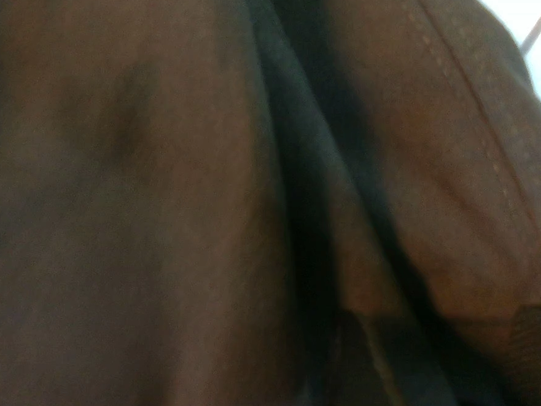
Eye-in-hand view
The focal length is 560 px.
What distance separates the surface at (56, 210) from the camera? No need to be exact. 0.13 m
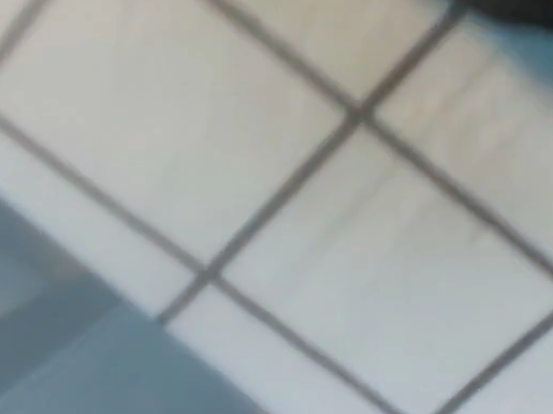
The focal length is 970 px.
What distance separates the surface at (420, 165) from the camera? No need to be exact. 0.15 m
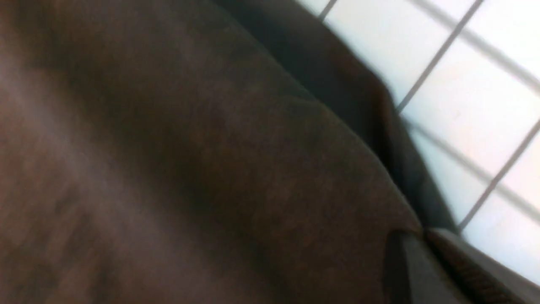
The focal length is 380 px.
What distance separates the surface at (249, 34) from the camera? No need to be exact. 0.16 m
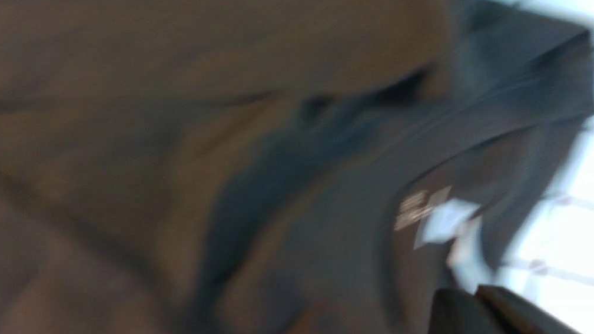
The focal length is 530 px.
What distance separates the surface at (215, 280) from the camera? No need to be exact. 0.25 m
